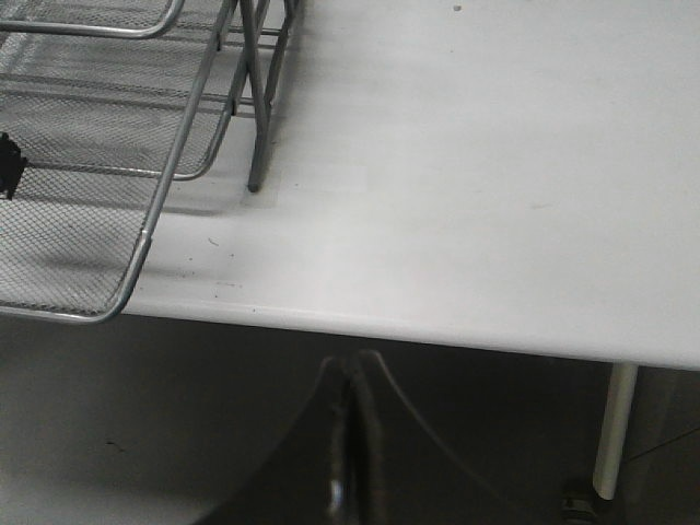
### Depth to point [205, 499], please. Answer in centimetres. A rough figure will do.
98 centimetres

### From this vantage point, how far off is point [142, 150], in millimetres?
475 millimetres

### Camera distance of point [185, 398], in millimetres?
1069 millimetres

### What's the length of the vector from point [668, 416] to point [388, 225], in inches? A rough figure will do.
24 inches

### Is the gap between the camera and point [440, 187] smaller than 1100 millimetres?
yes

